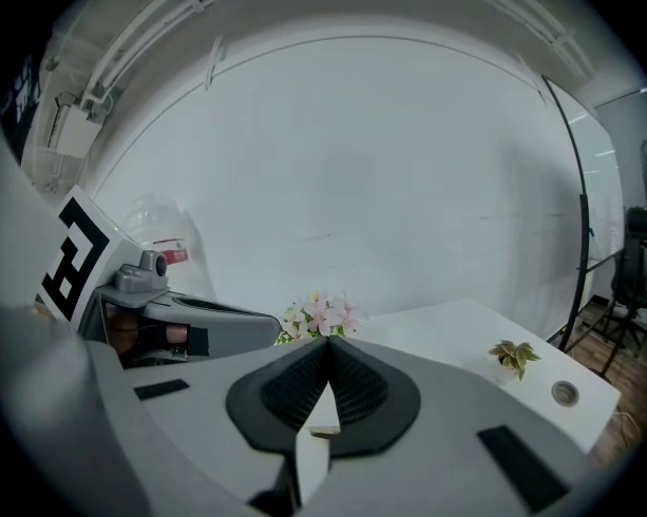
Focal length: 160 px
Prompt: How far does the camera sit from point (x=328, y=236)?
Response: around 22.9 in

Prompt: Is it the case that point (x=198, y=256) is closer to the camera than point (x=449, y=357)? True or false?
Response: false

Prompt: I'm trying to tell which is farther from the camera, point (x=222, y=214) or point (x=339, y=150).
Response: point (x=222, y=214)

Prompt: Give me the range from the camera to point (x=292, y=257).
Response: around 23.9 in

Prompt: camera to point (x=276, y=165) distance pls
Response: around 22.4 in

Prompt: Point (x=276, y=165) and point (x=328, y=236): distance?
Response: around 14.1 in

